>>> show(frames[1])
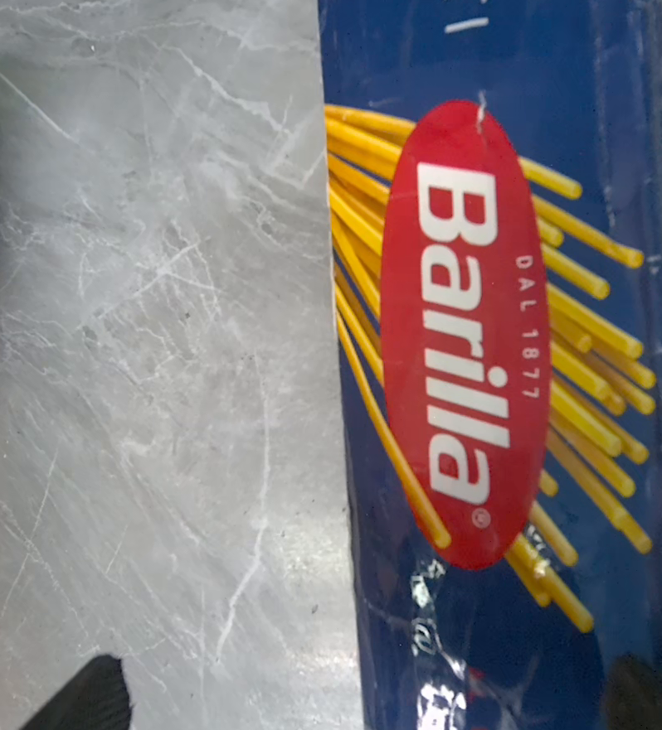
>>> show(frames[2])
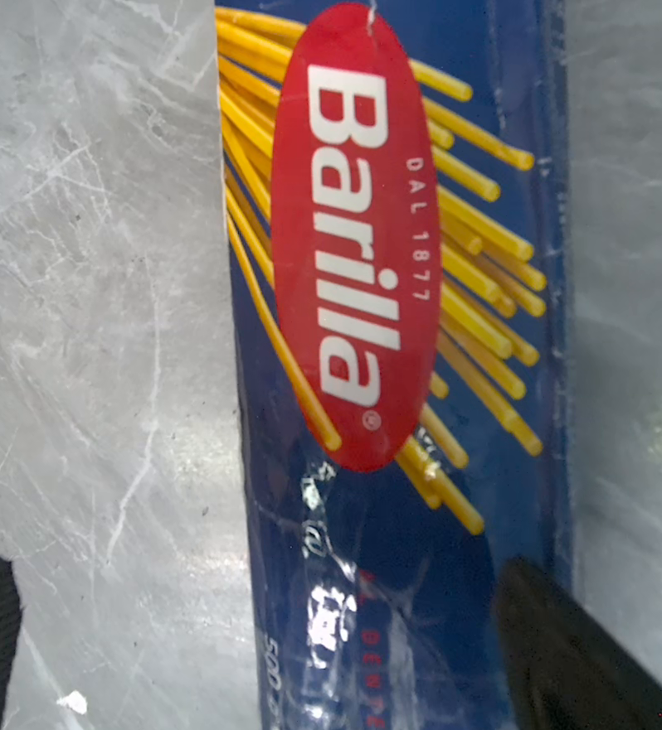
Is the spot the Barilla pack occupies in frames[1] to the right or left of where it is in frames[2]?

right

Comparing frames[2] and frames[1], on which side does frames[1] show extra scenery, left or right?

left

